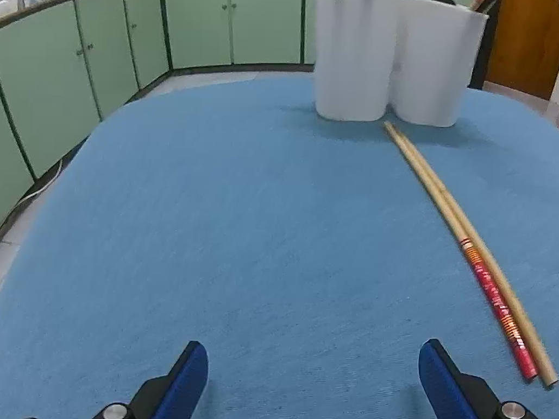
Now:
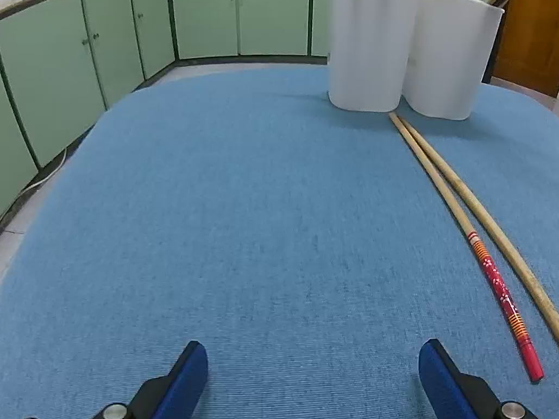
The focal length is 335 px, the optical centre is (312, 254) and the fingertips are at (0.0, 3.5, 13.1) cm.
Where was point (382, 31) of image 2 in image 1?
[364, 41]
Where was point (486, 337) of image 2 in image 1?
[479, 340]
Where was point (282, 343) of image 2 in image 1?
[270, 348]
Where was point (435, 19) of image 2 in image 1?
[418, 27]
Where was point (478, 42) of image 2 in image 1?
[461, 49]
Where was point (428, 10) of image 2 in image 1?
[410, 18]
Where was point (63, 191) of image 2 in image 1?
[58, 202]
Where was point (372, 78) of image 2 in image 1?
[356, 87]
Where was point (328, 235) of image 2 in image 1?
[318, 243]
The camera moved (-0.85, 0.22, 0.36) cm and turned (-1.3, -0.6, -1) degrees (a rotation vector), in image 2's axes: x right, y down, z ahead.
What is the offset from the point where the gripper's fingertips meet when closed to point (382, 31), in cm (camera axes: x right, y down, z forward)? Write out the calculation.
Same point in image 1: (364, 41)
Lens distortion: too large to triangulate
Depth by eye ≈ 20.9 cm
Right of the camera ≈ 5.3 cm
Down from the camera ≈ -17.0 cm
From the fingertips = (right, down, depth) - fingertips = (5.3, -17.0, 20.9) - (0.0, 3.5, 13.1) = (5.3, -20.5, 7.8) cm
Between the fingers? no
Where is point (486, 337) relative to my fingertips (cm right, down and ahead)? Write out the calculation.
Same point in image 1: (479, 340)
Lens distortion: too large to triangulate
Depth by eye ≈ 13.3 cm
Right of the camera ≈ 7.9 cm
Down from the camera ≈ 3.8 cm
From the fingertips = (right, down, depth) - fingertips = (7.9, 3.8, 13.3) - (0.0, 3.5, 13.1) = (7.9, 0.3, 0.2) cm
Between the fingers? no
